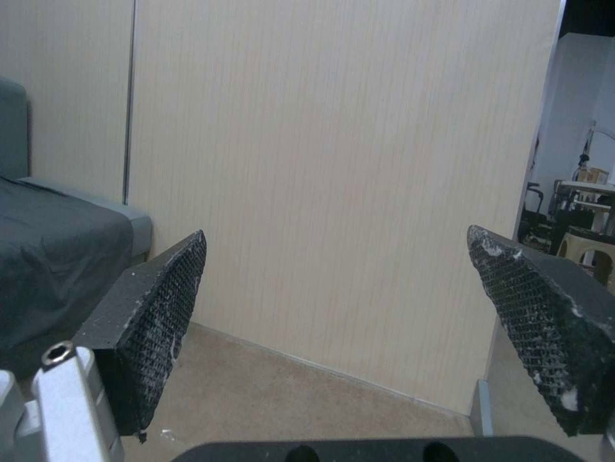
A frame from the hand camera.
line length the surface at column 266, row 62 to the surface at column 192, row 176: 0.362 metres
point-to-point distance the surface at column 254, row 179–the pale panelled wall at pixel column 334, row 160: 0.250 metres
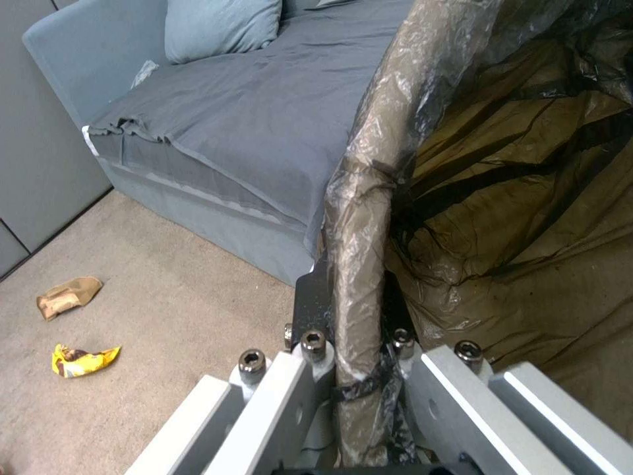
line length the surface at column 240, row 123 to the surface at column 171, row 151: 0.187 metres
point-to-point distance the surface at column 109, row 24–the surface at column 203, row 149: 0.945 metres
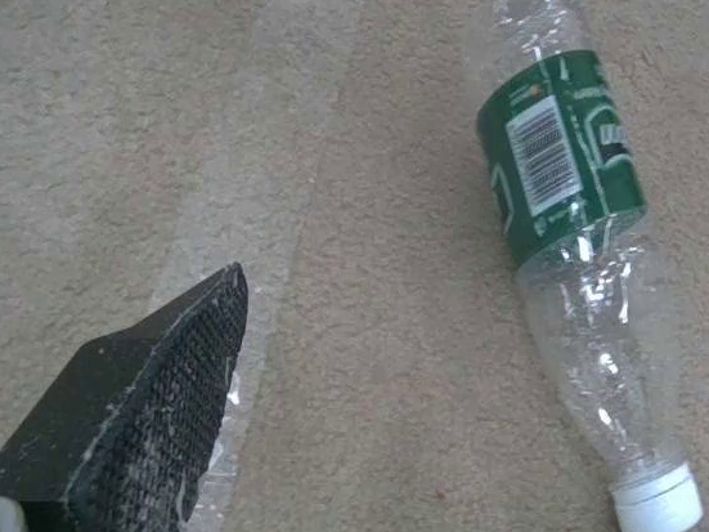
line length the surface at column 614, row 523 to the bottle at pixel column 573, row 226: 0.098 metres
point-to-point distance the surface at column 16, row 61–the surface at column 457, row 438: 0.226 metres
